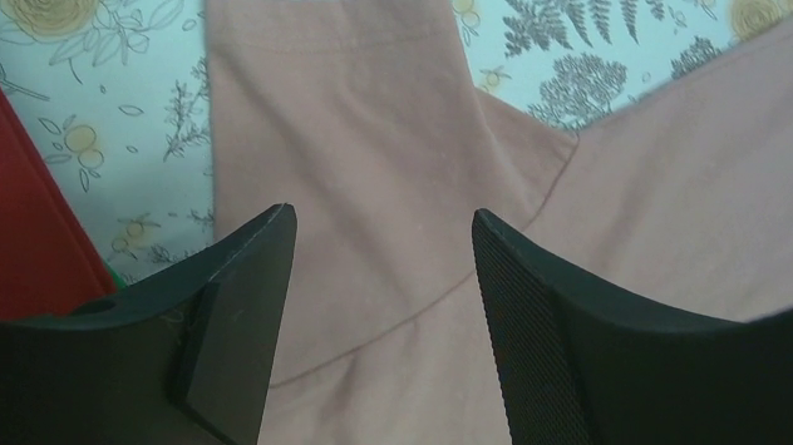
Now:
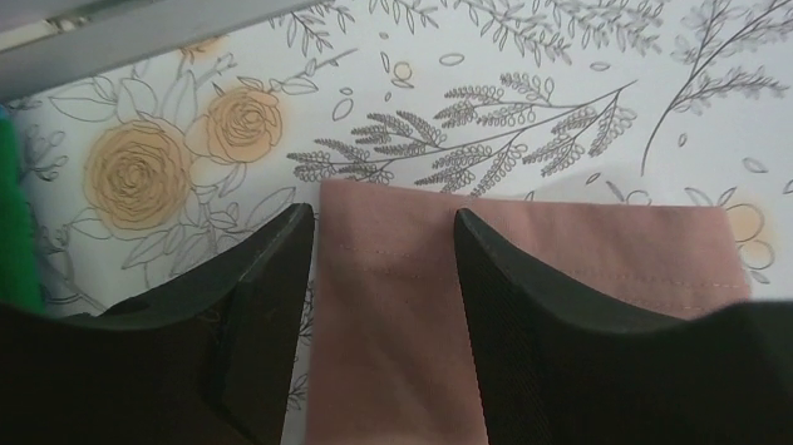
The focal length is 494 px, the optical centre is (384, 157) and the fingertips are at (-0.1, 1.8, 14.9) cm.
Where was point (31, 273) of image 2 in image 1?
out of view
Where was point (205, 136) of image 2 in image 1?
out of view
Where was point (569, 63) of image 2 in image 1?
out of view
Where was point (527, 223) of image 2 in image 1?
[343, 11]
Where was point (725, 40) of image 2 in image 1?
out of view
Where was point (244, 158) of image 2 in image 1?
out of view
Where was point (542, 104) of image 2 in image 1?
out of view
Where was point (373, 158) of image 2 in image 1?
out of view
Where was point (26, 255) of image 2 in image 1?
out of view
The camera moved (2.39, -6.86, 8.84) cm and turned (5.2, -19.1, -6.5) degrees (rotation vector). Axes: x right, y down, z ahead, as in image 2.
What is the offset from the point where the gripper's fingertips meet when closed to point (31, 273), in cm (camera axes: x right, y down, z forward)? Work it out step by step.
In image 1: out of view, so can't triangulate
Depth by eye ≈ 14.7 cm
Right of the camera = (x − centre x) × depth / focal length = (31 − 384) × 14.7 / 494 = -10.5 cm
Down from the camera = (y − centre y) × depth / focal length = (273 − 157) × 14.7 / 494 = 3.5 cm
From the fingertips = (right, down, depth) − fingertips = (-10.5, 3.5, 14.7) − (-0.1, 1.8, 14.9) = (-10.4, 1.7, -0.2) cm
Between the fingers? no
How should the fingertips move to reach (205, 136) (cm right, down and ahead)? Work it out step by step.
In image 1: out of view, so can't triangulate
Depth by eye ≈ 16.7 cm
Right of the camera = (x − centre x) × depth / focal length = (205 − 384) × 16.7 / 494 = -6.1 cm
Down from the camera = (y − centre y) × depth / focal length = (136 − 157) × 16.7 / 494 = -0.7 cm
From the fingertips = (right, down, depth) − fingertips = (-6.1, -0.7, 16.7) − (-0.1, 1.8, 14.9) = (-6.0, -2.5, 1.8) cm
Between the fingers? no
